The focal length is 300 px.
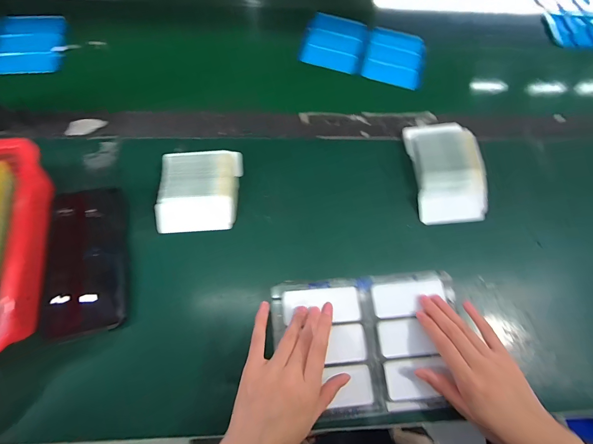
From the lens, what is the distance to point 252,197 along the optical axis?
38.0 centimetres

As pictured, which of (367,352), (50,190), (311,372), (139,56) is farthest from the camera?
(139,56)

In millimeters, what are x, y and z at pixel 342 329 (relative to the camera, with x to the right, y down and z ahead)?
(50, 115, 316)

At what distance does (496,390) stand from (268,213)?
0.293m

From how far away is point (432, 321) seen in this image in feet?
1.018

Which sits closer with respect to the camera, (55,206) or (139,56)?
(55,206)

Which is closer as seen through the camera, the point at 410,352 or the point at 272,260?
the point at 410,352

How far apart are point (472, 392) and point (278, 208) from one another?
0.277m

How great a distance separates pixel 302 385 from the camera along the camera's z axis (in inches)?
9.87

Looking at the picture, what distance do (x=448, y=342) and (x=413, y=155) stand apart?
0.243 meters

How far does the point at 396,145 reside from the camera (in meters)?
0.417

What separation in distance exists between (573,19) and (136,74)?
0.792 metres

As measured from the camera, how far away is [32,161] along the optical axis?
1.070 feet

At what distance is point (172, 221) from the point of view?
1.160 ft

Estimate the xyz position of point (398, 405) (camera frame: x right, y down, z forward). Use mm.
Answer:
(102, 185, 296)

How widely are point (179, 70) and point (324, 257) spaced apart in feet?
1.298

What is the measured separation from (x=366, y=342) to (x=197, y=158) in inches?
11.58

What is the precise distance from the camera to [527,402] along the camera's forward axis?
0.266m

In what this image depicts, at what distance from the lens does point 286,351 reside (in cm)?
27.1

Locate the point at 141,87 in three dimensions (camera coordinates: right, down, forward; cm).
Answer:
(-24.3, -21.2, 46.3)

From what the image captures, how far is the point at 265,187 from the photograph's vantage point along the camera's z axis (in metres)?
0.387

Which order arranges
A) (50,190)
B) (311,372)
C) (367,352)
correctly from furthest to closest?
(50,190)
(367,352)
(311,372)

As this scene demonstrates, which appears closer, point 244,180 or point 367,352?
point 367,352
